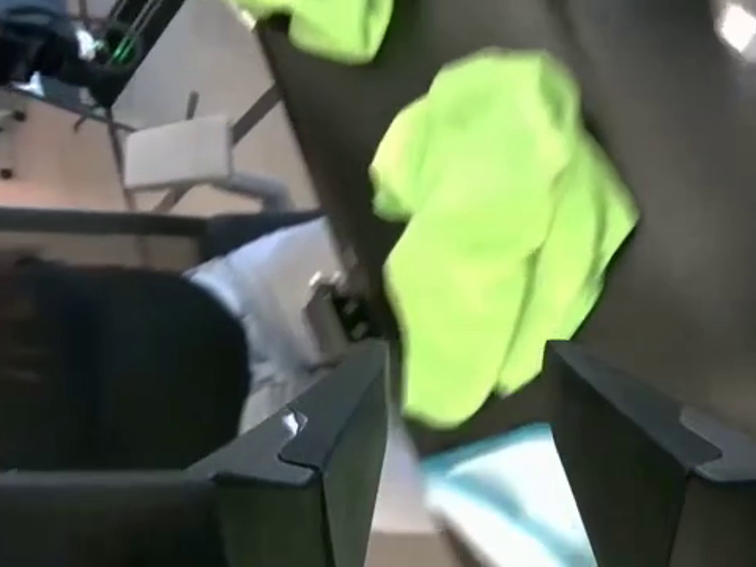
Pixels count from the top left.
Operator: My fingers need to get to the green towel at column 493, row 172. Left or right, up or down, forward or back, by how much each (meters)?
Robot: right: 0.020; up: 0.017; forward: 0.163
